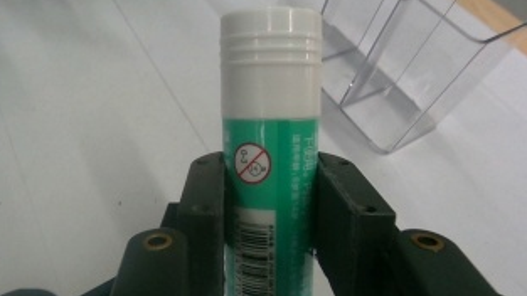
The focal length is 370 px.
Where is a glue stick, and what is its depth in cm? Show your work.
Location: (270, 41)
Edge pixels: (229, 178), (314, 178)
Span in the image = 314 - 229 = 85 px
Real span ≈ 2.1 cm
Depth = focal length × real span / span in the image = 370 × 2.1 / 85 = 9.1 cm
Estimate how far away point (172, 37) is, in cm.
25.5
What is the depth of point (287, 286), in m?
0.095
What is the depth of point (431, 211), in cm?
20.8
